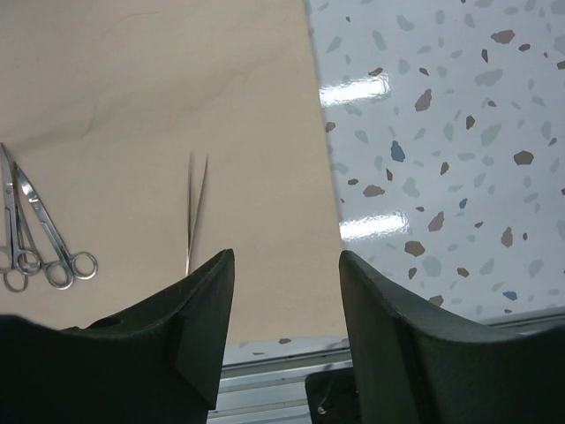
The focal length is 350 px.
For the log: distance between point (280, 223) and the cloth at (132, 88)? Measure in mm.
About 192 millimetres, straight-line.

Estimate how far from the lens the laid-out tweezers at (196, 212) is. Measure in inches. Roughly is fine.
It's 14 inches away.

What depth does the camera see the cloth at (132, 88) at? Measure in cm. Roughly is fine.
33 centimetres.

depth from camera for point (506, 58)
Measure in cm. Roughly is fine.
The camera is 32 centimetres from point (506, 58).

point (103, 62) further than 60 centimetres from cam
no

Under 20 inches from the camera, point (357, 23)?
yes

